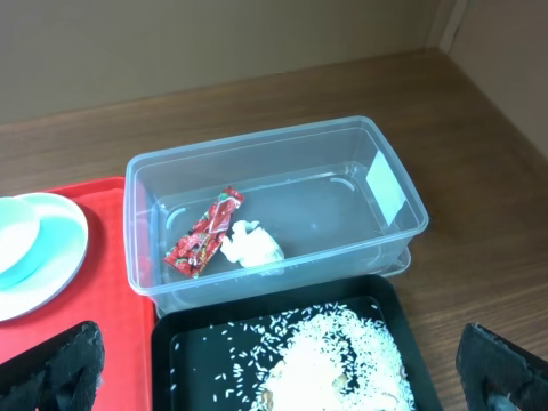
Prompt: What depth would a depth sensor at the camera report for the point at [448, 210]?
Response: about 0.520 m

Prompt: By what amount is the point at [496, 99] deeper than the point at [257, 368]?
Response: about 0.251 m

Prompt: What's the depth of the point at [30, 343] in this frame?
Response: about 0.419 m

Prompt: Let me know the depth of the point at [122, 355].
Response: about 0.409 m

